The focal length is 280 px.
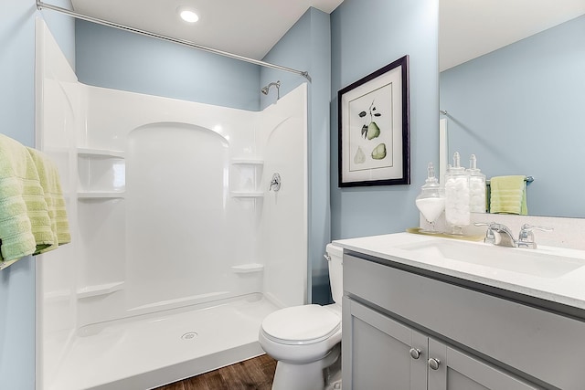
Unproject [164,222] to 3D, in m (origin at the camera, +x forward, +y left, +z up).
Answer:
(2.50, 1.16, -0.25)

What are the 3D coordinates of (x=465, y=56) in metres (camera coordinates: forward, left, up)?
(1.31, -0.82, 0.66)

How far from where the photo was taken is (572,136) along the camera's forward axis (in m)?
0.97

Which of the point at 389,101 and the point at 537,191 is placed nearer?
the point at 537,191

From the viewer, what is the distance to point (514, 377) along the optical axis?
2.09 ft

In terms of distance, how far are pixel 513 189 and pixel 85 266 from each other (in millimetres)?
2804

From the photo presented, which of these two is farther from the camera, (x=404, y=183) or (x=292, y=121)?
(x=292, y=121)

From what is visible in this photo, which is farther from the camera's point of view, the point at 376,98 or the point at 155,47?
the point at 155,47

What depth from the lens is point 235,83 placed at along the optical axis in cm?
283

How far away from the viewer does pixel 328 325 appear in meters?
1.50

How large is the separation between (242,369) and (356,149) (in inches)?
65.7

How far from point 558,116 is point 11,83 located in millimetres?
2076

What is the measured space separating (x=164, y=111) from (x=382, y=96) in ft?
6.12

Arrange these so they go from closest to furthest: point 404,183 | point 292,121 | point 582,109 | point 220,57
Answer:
point 582,109 < point 404,183 < point 292,121 < point 220,57

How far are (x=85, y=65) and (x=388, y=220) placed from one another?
2.58 meters

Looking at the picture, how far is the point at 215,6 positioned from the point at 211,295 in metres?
2.47

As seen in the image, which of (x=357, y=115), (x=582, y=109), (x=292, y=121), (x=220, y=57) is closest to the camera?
(x=582, y=109)

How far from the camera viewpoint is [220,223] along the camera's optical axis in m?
2.75

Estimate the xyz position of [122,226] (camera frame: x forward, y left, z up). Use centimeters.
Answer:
(231, 143, -27)

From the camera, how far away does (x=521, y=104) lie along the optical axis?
110cm

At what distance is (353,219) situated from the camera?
1956 millimetres

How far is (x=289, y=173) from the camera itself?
2371 mm

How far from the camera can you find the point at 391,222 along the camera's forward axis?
1.65 meters
